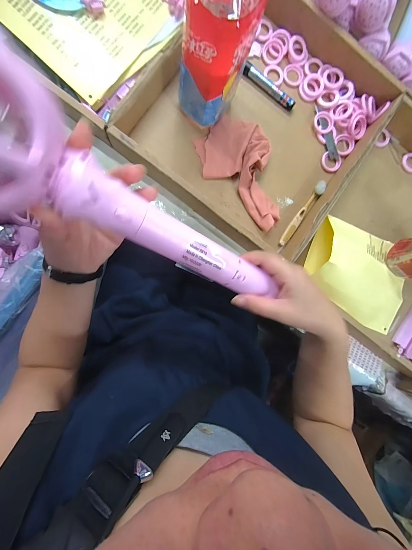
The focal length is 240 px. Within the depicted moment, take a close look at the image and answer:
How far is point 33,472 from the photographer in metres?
0.153

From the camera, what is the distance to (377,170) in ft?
1.552

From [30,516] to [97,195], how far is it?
0.711 ft

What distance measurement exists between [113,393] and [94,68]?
451 millimetres

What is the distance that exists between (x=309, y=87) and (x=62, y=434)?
62.0 centimetres

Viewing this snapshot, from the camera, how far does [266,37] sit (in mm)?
449

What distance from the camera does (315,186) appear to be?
45.3 centimetres

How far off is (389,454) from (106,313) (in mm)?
950

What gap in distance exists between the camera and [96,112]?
1.241ft

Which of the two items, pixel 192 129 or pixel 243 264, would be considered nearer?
pixel 243 264

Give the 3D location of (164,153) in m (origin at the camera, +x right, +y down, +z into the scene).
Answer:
(-0.073, -0.205, 0.415)

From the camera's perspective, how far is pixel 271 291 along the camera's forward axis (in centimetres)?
29.4

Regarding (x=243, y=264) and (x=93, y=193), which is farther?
(x=243, y=264)

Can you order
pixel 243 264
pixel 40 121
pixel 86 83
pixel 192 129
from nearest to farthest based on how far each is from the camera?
pixel 40 121, pixel 243 264, pixel 86 83, pixel 192 129

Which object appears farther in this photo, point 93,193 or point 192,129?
point 192,129

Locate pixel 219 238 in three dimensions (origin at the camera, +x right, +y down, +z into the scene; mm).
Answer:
(22, -61, 417)

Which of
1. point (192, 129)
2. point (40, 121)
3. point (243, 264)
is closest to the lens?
point (40, 121)

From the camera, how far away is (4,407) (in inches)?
9.23

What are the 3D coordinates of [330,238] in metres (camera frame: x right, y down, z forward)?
(0.205, -0.059, 0.410)

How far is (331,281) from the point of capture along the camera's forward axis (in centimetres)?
42.3

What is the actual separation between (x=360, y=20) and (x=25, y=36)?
51.2 cm

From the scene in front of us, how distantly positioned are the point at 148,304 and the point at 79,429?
0.291 metres

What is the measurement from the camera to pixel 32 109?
138 millimetres
